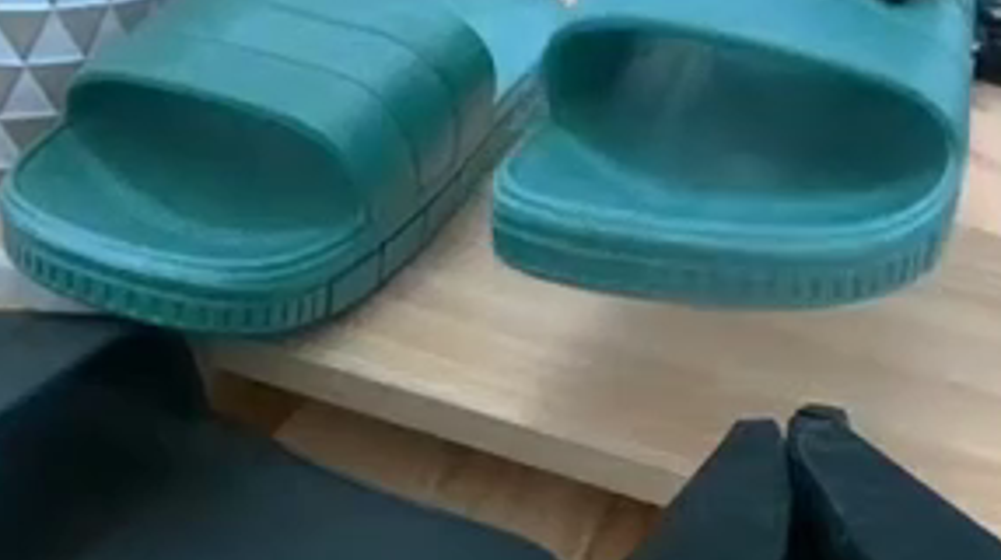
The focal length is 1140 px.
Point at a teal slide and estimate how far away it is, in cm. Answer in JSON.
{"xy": [292, 120], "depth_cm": 29.5}
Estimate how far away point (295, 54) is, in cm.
31.3
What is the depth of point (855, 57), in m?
0.246
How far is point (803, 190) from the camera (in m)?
0.253
